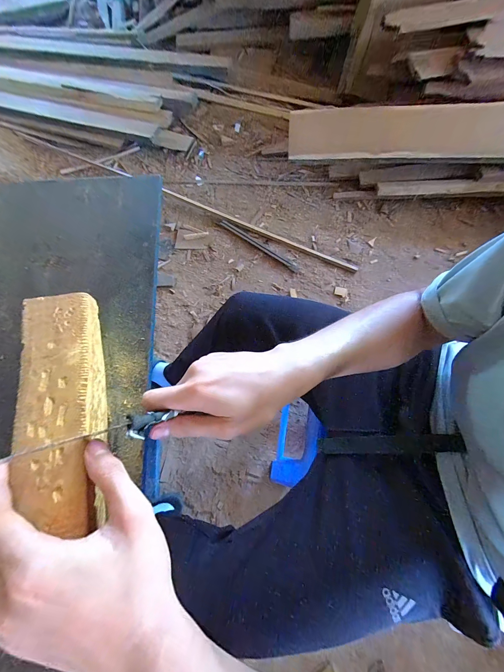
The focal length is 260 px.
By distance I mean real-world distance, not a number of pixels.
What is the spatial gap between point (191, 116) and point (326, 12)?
0.78 m

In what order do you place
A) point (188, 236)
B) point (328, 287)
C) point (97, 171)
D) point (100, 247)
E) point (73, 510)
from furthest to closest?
point (97, 171) → point (188, 236) → point (328, 287) → point (100, 247) → point (73, 510)

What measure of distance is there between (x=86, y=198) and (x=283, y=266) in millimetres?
920

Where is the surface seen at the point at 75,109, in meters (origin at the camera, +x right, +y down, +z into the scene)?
(-0.934, -1.198, 1.384)

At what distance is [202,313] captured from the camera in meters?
1.09

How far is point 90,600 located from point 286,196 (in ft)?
4.85

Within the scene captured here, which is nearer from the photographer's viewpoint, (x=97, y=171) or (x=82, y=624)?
(x=82, y=624)

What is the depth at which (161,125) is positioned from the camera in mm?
1491

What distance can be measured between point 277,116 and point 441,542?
182.7cm

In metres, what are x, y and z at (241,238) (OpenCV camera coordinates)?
(-0.050, -0.452, 1.215)

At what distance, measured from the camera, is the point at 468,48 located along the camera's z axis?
0.96 m

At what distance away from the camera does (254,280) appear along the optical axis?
3.758 feet

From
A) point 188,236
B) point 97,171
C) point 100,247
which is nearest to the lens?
point 100,247

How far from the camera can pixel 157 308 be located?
110.4cm

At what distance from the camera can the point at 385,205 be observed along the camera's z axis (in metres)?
1.21

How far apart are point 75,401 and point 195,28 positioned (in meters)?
2.46

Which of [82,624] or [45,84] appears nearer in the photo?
[82,624]

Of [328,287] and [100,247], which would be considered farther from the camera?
[328,287]

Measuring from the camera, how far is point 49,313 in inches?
9.00

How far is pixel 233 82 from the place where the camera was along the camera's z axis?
4.907 ft

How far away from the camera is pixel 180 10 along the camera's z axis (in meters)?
1.58

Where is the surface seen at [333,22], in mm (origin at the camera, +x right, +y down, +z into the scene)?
(390, -1501, 1253)

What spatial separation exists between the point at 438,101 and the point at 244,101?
0.99m
